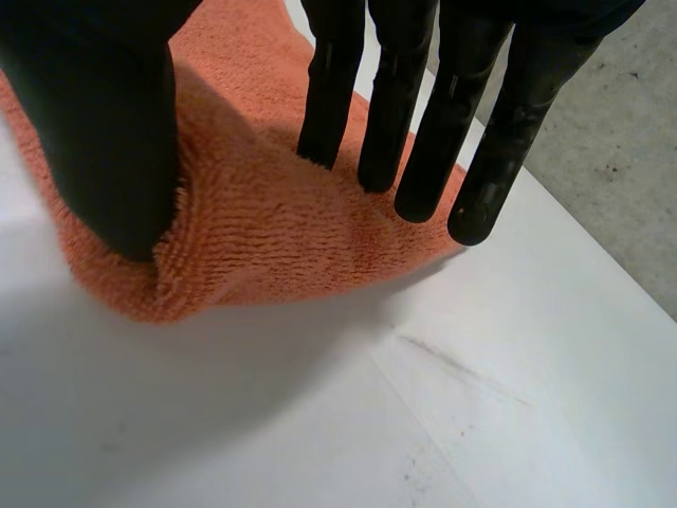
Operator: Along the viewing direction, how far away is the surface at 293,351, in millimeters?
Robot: 143 mm.
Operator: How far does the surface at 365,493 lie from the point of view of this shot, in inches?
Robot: 4.9 in.
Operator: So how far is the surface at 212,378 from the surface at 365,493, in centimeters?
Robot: 5.7 cm.
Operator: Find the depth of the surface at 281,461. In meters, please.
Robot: 0.117 m.
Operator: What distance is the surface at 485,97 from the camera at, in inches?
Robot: 24.7 in.
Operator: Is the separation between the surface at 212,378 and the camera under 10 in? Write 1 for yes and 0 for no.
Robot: 1
